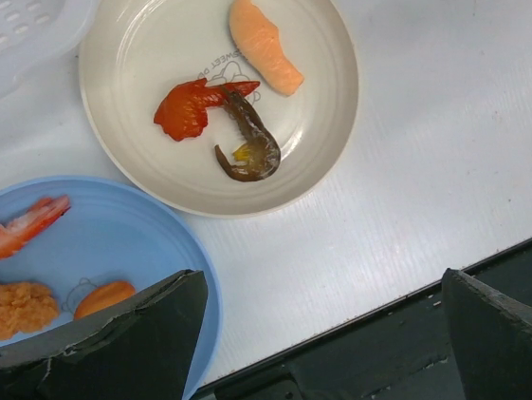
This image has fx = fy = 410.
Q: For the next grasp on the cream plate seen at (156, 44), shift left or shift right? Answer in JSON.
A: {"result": "left"}
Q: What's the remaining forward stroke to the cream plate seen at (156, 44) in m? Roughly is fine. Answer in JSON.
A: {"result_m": 0.22}
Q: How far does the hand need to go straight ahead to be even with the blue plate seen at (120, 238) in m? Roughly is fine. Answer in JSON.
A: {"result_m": 0.11}
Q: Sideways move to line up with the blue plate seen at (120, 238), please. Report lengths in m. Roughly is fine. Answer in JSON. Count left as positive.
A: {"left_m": 0.15}
